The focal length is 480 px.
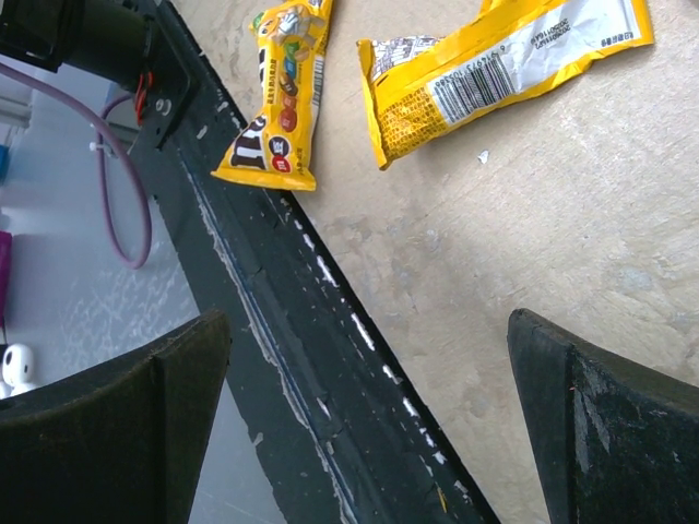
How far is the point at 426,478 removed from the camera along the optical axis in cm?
21.2

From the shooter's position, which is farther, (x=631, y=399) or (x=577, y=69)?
(x=577, y=69)

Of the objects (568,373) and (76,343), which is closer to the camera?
(568,373)

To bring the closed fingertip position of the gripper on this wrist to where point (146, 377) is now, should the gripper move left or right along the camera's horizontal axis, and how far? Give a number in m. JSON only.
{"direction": "left", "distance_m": 0.047}

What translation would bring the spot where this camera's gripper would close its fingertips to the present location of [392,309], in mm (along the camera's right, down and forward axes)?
(16, 6, 88)

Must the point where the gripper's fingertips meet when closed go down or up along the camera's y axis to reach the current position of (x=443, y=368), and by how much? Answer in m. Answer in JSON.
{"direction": "down", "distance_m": 0.031}

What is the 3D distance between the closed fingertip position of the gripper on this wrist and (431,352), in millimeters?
81

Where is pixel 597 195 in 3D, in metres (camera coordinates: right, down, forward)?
(0.095, -0.025, 0.176)

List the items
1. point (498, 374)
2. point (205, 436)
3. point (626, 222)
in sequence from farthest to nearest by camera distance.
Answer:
point (498, 374), point (626, 222), point (205, 436)

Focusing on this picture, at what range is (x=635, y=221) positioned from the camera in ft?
0.546

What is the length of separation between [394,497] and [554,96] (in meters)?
0.192

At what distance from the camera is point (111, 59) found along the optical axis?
401 mm

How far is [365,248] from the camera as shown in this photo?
253 millimetres

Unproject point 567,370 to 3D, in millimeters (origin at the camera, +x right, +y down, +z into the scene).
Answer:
(48, 24, 102)

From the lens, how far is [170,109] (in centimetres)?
39.1

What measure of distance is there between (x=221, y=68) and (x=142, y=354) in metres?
0.316

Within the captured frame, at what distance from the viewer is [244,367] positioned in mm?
302

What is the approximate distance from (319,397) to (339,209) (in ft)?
0.345

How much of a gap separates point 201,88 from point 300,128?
0.154m

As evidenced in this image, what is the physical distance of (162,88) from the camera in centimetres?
40.2

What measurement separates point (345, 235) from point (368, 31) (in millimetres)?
115

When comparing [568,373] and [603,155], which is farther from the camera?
[603,155]

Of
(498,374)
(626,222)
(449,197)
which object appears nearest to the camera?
(626,222)

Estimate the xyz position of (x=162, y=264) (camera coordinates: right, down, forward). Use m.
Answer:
(-0.149, 0.002, 0.386)

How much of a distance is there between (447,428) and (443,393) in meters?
0.015

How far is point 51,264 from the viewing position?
562mm

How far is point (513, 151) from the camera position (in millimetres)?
201
